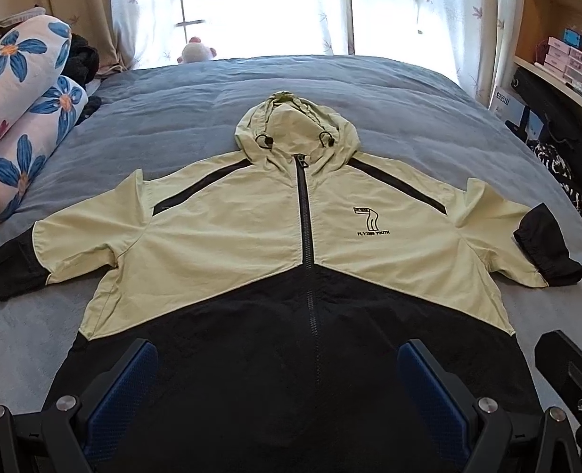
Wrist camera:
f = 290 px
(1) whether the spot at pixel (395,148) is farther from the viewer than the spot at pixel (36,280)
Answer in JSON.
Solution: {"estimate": true}
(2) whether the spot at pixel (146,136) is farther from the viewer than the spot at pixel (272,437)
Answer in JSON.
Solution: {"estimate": true}
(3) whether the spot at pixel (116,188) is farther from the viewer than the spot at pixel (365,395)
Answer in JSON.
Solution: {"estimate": true}
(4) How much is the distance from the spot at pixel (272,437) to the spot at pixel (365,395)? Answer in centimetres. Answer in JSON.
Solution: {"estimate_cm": 9.3}
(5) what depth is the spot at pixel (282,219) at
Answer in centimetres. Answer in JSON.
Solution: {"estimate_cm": 42.2}
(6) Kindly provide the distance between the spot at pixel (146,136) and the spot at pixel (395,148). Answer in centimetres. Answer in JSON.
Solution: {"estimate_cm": 56.6}
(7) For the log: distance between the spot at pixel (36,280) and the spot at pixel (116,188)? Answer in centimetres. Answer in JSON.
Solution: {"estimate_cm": 22.4}
